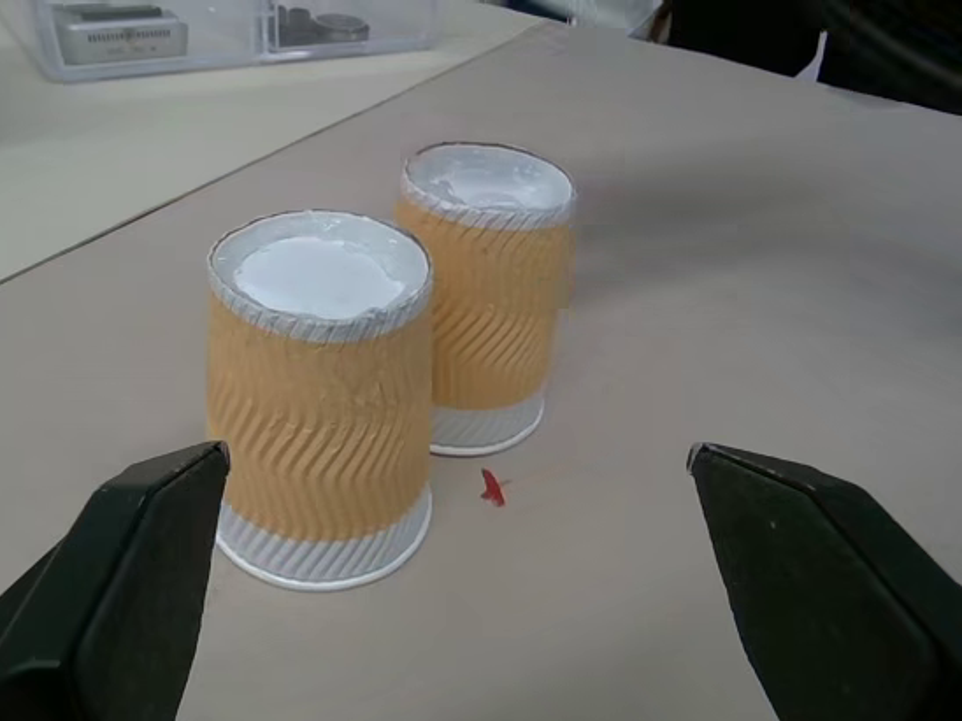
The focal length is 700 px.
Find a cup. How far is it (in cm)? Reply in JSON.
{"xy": [488, 209], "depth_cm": 19.8}
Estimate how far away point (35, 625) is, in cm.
6.1
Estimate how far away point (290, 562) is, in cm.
20.3
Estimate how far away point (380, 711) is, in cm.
18.3
